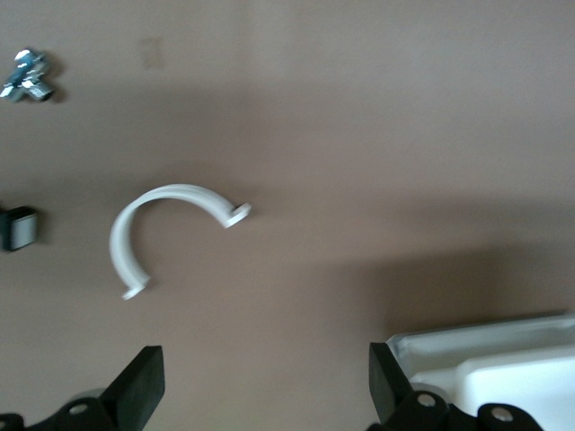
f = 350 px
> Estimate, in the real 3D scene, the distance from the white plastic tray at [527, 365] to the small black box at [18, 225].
About 0.634 m.
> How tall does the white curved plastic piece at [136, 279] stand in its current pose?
About 0.019 m.
